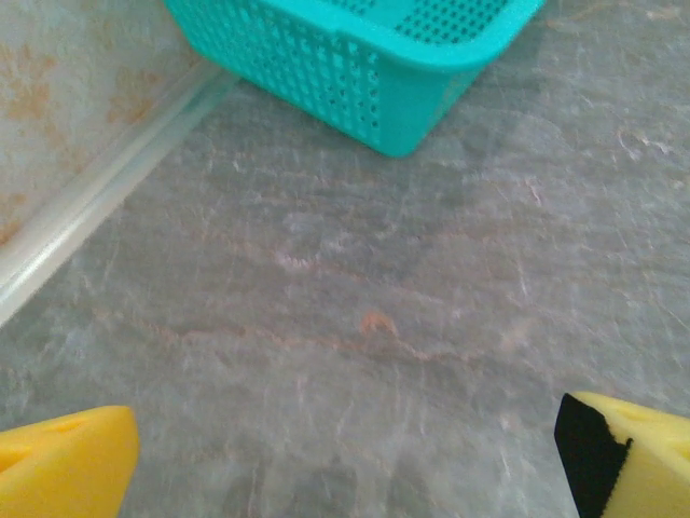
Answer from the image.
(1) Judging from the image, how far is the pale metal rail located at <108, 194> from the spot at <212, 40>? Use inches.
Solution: about 4.8 in
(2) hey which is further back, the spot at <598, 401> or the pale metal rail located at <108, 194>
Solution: the pale metal rail located at <108, 194>
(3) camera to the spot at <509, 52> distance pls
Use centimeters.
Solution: about 34.0 cm
